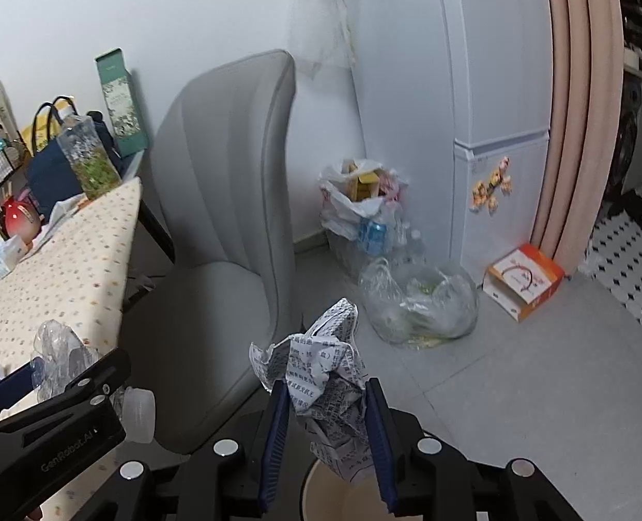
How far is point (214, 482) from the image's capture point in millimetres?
56

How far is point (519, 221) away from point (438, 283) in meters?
0.445

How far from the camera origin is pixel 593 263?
1050 mm

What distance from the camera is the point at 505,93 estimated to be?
25.53 inches

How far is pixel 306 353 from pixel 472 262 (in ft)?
3.308

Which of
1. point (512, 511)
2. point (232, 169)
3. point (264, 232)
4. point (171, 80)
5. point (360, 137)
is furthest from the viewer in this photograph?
point (360, 137)

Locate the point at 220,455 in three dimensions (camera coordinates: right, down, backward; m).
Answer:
(-0.026, 0.048, -0.066)

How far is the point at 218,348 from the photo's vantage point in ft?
1.886

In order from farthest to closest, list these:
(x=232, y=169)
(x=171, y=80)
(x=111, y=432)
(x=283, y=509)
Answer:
(x=171, y=80), (x=283, y=509), (x=232, y=169), (x=111, y=432)

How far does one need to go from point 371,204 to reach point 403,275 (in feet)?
0.801

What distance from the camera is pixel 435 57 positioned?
63.3cm

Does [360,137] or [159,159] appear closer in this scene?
[159,159]

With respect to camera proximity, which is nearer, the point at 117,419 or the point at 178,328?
the point at 117,419

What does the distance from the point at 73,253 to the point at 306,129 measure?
92.1 cm

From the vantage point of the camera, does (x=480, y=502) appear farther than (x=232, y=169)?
No

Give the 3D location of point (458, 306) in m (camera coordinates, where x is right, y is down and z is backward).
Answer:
(0.376, 0.119, -0.806)

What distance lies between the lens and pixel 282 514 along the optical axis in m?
0.659

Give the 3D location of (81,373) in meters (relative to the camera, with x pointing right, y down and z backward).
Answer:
(-0.129, 0.055, -0.127)

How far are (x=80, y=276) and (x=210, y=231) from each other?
43.0cm

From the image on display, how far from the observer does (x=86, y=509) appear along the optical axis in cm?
3.9

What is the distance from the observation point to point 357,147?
122.4cm

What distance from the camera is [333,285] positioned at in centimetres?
126.2

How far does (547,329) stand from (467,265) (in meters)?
0.390
